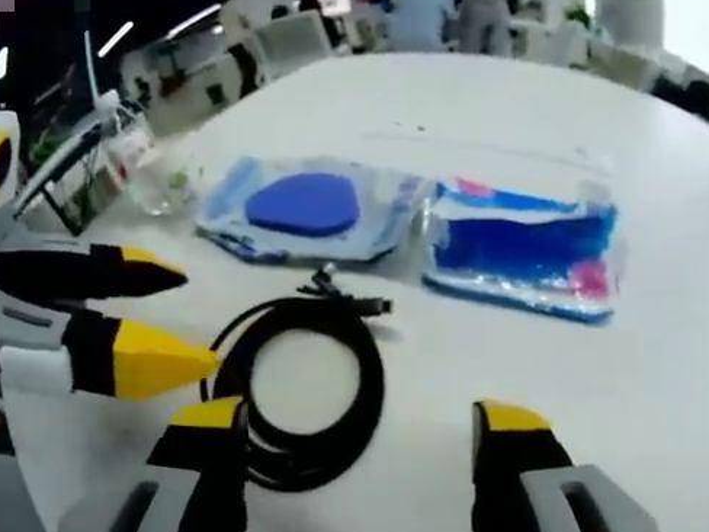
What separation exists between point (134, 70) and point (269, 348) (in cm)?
541.7

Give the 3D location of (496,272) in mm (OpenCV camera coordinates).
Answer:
(89, 4, 180)

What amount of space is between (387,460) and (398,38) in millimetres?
2615

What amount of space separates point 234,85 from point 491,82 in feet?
13.004

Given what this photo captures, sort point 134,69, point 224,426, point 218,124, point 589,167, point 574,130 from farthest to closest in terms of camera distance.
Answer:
1. point 134,69
2. point 218,124
3. point 574,130
4. point 589,167
5. point 224,426

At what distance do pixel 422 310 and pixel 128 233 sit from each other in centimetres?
38.4

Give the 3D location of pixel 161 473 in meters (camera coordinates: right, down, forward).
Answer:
(-0.050, 0.054, 0.055)

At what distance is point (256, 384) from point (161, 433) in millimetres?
80

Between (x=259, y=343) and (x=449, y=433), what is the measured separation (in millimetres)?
122

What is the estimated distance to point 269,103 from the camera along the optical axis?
1.882ft

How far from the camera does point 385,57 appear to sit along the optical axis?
0.726 meters

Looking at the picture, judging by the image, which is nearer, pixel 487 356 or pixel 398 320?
pixel 487 356

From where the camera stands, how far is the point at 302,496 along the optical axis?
0.399 ft

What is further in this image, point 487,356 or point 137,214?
point 137,214

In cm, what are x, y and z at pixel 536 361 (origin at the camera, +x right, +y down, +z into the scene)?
(10.3, 5.3, 14.6)

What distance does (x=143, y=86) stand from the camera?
3369 mm

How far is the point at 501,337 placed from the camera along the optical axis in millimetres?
161

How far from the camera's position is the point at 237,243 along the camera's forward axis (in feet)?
0.820

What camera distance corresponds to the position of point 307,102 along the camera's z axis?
515 mm

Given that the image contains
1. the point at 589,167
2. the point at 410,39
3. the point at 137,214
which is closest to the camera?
the point at 589,167

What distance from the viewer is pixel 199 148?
1.566ft

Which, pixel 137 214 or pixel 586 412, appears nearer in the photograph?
pixel 586 412

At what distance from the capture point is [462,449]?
125 mm
